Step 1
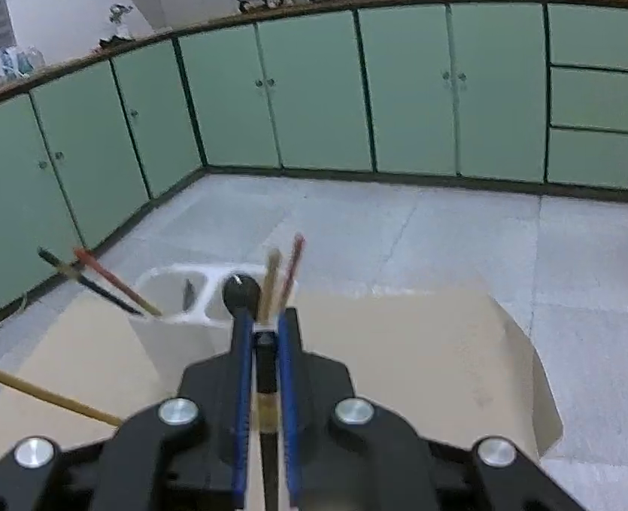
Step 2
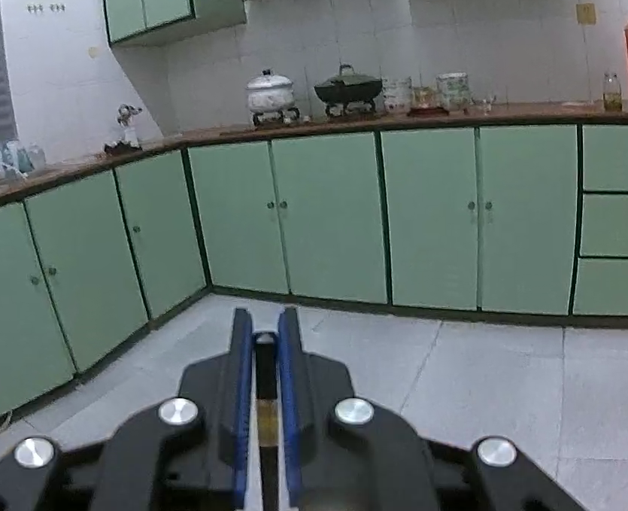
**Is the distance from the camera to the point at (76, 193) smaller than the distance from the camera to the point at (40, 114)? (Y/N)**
Y

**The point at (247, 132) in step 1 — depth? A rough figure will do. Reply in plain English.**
The depth at the point at (247, 132) in step 1 is 2.1 metres.

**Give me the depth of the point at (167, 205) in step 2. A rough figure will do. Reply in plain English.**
The camera sees the point at (167, 205) in step 2 at a depth of 2.0 metres.

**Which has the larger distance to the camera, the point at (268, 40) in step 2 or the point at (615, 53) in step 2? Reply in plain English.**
Of the pair the point at (268, 40) in step 2 and the point at (615, 53) in step 2, the one farther out is the point at (268, 40) in step 2.

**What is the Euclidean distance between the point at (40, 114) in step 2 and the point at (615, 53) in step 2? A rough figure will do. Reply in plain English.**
Between the point at (40, 114) in step 2 and the point at (615, 53) in step 2, the distance is 2.6 metres.

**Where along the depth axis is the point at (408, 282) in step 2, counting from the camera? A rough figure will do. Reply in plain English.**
The depth of the point at (408, 282) in step 2 is 1.8 metres.

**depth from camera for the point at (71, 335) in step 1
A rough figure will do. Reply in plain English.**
The camera sees the point at (71, 335) in step 1 at a depth of 0.5 metres.

